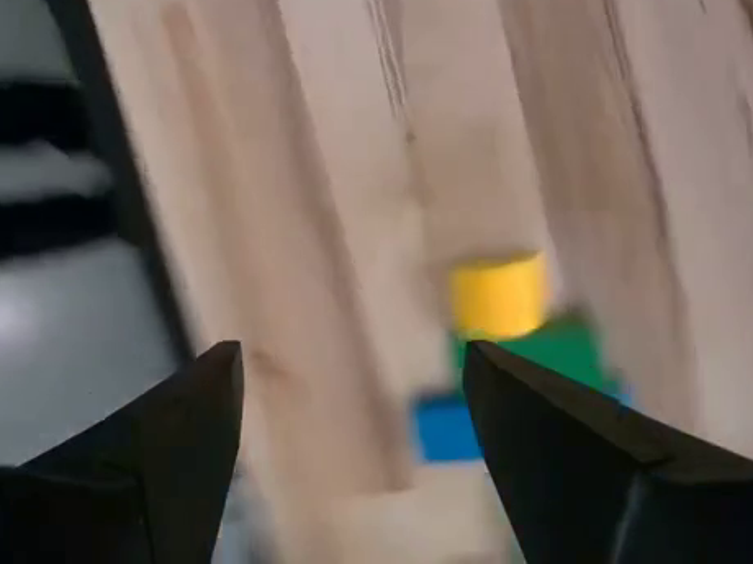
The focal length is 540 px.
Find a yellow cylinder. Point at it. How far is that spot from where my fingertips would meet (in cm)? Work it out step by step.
Where the fingertips would meet: pixel (364, 362), depth ≈ 10.9 cm
Yellow cylinder: pixel (500, 286), depth ≈ 22.2 cm
Ahead = object depth − fingertip depth = 22.2 − 10.9 = 11.3 cm
Right of the fingertips ≈ 6.7 cm
Down from the fingertips ≈ -1.2 cm
Distance = √(ahead² + right² + down²) = √(11.3² + 6.7² + (-1.2)²) = 13.2 cm
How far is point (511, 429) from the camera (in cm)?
8.7
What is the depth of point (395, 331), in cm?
25.2
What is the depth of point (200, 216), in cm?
26.6
